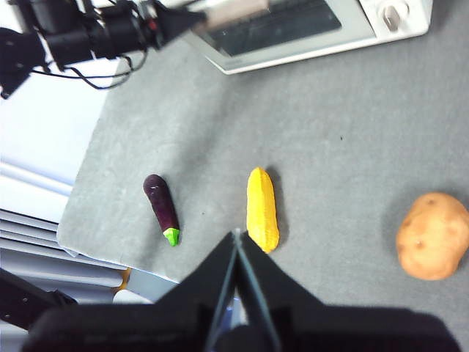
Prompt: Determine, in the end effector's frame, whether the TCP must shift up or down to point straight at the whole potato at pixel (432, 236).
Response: down

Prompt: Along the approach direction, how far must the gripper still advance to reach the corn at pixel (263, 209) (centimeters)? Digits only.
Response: 31.8

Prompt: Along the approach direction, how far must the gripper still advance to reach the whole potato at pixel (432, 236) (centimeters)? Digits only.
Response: 16.9

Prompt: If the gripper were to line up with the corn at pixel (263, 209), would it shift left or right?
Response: right

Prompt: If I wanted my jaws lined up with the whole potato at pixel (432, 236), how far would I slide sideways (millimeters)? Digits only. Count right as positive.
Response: +191

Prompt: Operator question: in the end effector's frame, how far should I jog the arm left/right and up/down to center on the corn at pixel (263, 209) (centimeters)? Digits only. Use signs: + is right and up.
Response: [+3.5, -15.0]

